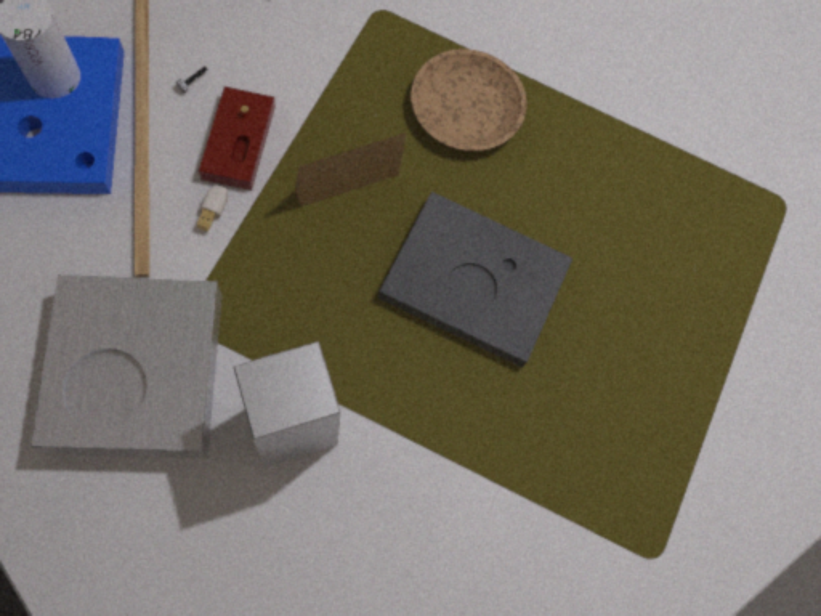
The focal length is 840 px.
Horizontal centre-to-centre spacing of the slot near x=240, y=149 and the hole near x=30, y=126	135 millimeters
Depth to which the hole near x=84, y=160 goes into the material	13 millimeters
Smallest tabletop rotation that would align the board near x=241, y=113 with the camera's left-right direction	79 degrees
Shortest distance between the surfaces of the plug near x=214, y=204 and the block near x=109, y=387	43 millimeters
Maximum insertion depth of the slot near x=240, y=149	7 millimeters
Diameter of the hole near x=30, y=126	16 millimeters
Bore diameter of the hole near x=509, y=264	10 millimeters
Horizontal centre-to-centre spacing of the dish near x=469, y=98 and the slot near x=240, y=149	162 millimeters
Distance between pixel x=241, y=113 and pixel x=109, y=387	204 millimeters
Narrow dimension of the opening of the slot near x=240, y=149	10 millimeters
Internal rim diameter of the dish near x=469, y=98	74 millimeters
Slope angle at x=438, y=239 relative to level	0 degrees
